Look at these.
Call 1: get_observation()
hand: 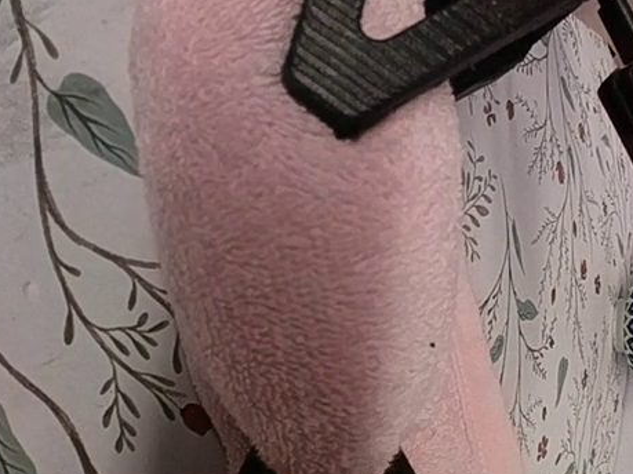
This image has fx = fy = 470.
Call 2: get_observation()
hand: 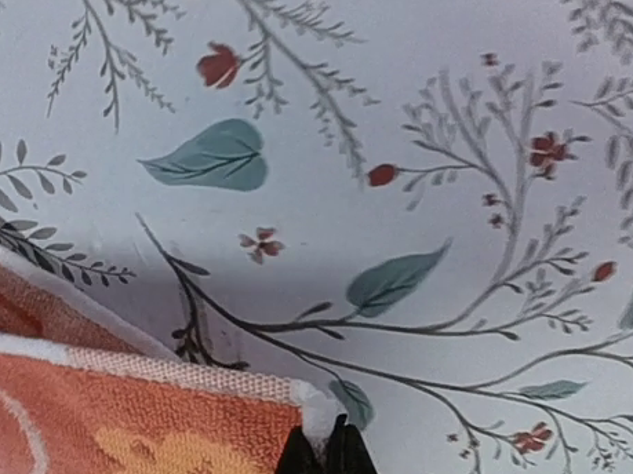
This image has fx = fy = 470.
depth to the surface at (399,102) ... 120 mm.
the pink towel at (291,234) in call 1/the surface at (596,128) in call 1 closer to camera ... The pink towel at (291,234) in call 1.
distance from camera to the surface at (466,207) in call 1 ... 189 mm.
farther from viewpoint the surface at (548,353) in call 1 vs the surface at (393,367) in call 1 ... The surface at (548,353) in call 1.
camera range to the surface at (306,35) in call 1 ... 64 mm.
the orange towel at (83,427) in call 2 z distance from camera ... 122 mm.
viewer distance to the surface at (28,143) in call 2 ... 117 mm.
